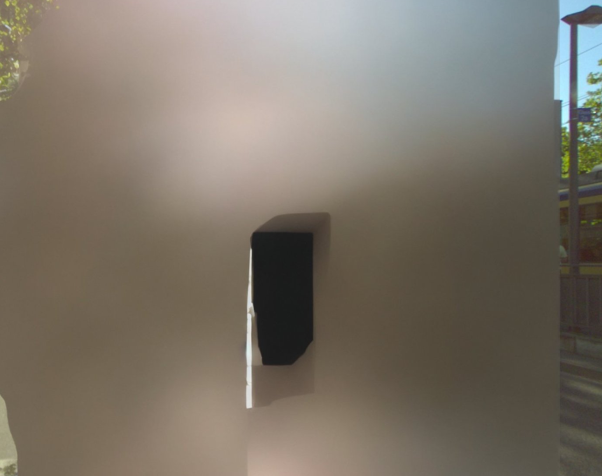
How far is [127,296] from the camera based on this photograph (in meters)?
18.4

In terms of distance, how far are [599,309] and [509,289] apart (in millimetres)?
1320

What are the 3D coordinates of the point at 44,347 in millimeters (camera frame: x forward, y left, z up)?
(7079, 5269, -2233)

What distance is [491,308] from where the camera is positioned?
7.89 meters

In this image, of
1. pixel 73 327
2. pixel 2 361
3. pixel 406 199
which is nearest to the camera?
pixel 2 361

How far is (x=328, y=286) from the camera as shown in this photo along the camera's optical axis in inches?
580

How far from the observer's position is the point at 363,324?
10514 mm

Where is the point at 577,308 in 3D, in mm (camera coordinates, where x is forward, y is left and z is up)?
(6493, -3543, -989)

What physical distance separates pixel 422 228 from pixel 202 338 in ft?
35.6

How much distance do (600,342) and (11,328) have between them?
9875 millimetres

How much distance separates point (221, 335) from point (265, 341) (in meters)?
1.02

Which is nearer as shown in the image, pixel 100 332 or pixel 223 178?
pixel 100 332

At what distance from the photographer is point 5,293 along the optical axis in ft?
57.9

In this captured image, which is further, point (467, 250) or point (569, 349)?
point (467, 250)

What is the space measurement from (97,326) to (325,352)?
6.36 meters

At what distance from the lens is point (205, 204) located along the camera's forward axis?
177 ft

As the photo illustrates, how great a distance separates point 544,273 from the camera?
8.01 m

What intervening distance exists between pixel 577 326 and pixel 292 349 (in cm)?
396

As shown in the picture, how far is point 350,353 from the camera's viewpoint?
7281 millimetres

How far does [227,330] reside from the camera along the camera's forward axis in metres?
8.32

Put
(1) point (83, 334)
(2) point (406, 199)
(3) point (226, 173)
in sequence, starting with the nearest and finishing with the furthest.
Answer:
(1) point (83, 334) < (3) point (226, 173) < (2) point (406, 199)

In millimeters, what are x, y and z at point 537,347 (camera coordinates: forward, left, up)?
(6833, -3282, -1624)

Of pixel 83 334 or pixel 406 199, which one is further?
pixel 406 199
